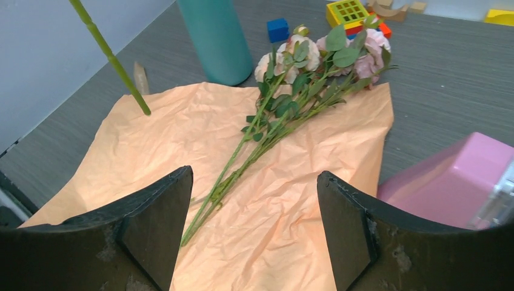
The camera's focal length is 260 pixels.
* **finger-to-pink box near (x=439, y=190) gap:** 5.2 in
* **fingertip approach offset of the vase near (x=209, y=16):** 12.9 in
